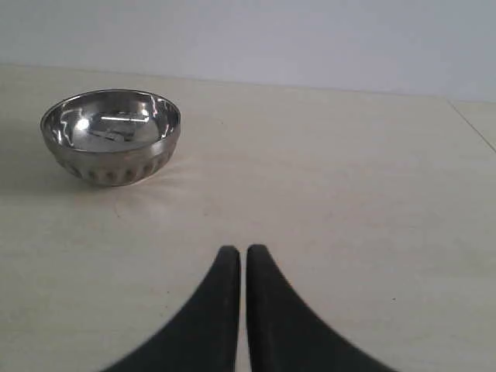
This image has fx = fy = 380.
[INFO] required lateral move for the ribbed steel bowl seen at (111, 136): left
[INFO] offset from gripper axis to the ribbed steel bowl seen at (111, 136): 15 centimetres left and 4 centimetres down
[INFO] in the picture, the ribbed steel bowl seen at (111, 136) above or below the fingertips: above
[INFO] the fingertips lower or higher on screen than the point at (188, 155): lower
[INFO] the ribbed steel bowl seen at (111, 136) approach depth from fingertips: 32 centimetres
